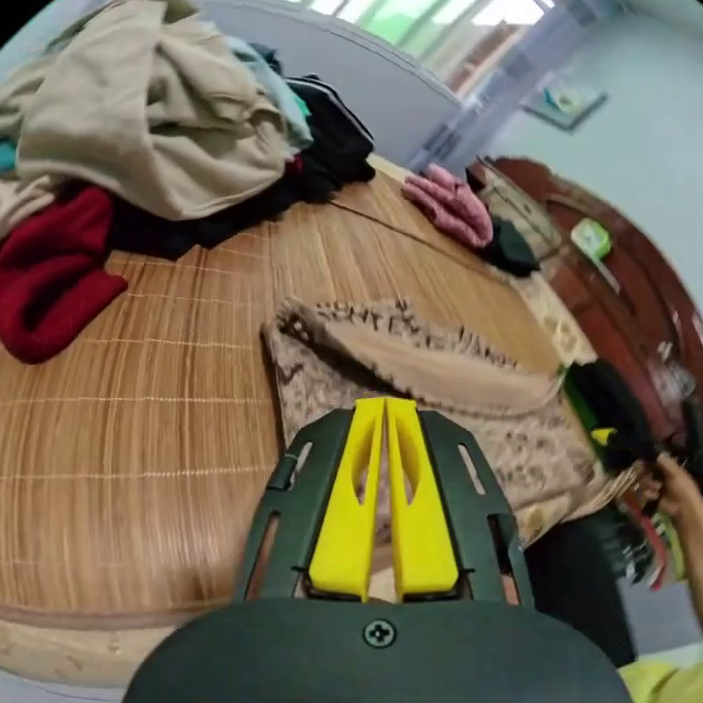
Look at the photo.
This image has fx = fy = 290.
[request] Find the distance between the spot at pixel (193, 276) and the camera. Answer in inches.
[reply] 17.6 in.
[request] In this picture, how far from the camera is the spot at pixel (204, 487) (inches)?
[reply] 10.4 in.
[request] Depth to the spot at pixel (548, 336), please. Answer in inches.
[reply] 49.2 in.
